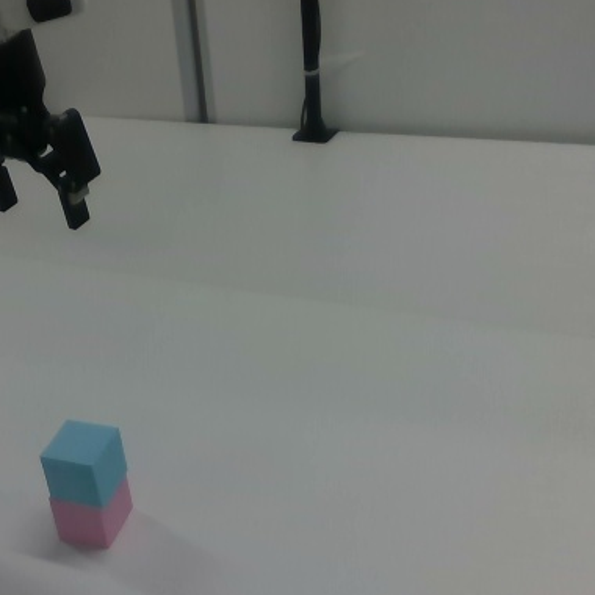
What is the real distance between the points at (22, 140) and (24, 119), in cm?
1.9
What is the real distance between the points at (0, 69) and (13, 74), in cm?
1.1
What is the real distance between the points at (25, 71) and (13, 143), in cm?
6.2
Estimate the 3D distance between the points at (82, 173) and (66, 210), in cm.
4.4
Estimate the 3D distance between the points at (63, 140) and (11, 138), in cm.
5.2
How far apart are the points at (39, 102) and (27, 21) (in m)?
0.07
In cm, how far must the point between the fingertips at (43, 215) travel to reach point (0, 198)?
4.6
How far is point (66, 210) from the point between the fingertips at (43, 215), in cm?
5.1
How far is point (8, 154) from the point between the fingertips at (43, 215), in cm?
6.7
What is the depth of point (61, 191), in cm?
79.0
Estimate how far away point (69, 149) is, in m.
0.76
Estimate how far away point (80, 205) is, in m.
0.80
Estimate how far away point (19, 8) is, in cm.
70.9
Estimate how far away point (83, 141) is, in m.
0.77
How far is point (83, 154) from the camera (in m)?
0.78
